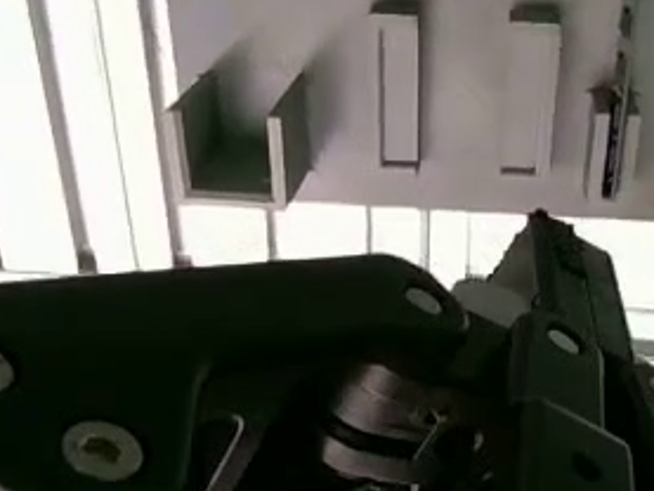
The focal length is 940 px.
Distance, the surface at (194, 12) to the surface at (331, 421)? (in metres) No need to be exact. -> Close to 0.25 m.
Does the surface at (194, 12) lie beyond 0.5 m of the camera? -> no
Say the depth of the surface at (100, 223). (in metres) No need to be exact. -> It's roughly 0.39 m from the lens.
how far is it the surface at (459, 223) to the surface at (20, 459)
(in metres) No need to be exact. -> About 0.30 m, straight-line.
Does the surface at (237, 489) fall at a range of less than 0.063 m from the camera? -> no
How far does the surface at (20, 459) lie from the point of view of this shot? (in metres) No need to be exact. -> 0.07 m.
